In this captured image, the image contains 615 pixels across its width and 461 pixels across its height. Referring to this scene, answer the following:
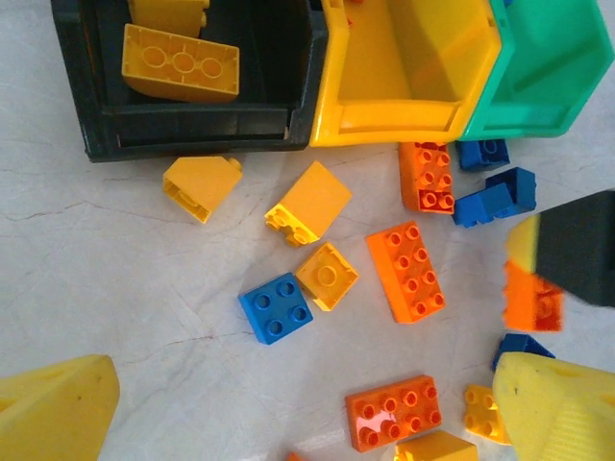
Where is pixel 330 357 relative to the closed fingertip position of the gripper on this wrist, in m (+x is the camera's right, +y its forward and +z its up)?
(0.017, 0.148, -0.045)

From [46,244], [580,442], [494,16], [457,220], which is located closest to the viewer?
[580,442]

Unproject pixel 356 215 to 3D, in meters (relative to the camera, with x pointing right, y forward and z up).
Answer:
(0.038, 0.267, 0.011)

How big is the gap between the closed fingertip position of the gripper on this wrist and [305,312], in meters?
0.124

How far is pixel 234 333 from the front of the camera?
0.222m

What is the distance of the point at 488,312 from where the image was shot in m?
0.293

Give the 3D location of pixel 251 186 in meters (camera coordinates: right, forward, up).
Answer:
(-0.033, 0.243, 0.029)

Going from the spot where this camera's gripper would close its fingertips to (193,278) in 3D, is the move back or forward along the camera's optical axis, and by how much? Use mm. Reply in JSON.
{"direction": "forward", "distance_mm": 127}

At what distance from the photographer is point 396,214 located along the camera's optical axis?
27.9 cm

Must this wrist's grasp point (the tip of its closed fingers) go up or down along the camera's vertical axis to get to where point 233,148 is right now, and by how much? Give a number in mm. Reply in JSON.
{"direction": "up", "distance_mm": 82}

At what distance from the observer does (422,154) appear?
269mm

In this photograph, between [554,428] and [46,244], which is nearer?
[554,428]

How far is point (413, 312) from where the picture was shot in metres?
0.244

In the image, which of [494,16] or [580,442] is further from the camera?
[494,16]

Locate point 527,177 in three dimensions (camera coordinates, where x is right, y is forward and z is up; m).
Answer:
(0.176, 0.292, 0.043)

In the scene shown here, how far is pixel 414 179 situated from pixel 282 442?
0.192 m

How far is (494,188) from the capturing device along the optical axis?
277 mm

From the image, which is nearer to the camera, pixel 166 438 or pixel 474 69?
pixel 166 438

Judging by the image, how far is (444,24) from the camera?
260mm

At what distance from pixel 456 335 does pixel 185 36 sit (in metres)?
0.278

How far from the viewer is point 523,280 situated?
9.41 inches

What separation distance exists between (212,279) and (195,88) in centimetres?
11.1

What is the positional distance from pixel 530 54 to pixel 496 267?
0.191m

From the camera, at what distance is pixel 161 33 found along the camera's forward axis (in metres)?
0.212

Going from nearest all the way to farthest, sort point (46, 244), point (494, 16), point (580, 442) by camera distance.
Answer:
point (580, 442) < point (46, 244) < point (494, 16)

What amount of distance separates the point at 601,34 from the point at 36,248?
1.329ft

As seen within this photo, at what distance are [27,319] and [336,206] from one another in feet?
0.571
